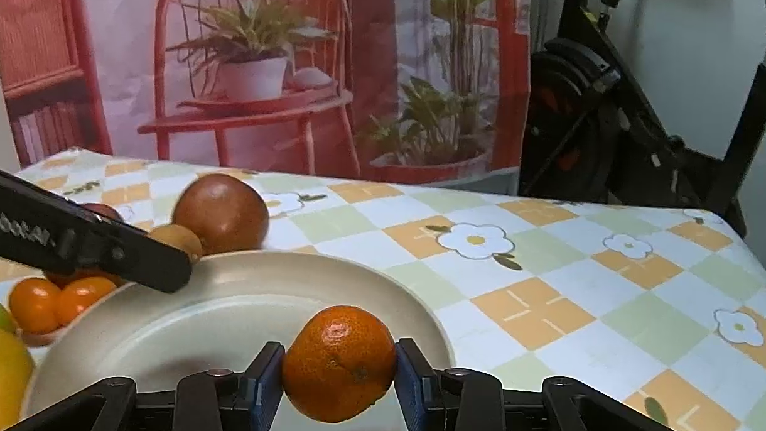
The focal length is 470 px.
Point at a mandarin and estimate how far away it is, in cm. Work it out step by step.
Location: (338, 362)
Endpoints: (307, 416), (374, 315)
Span in the image = sqrt((374 - 307)^2 + (416 - 315)^2) = 121 px
Real span ≈ 3.6 cm
Depth = focal length * real span / span in the image = 470 * 3.6 / 121 = 14.0 cm
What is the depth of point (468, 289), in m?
0.278
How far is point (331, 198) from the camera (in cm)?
41.6
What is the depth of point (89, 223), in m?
0.121
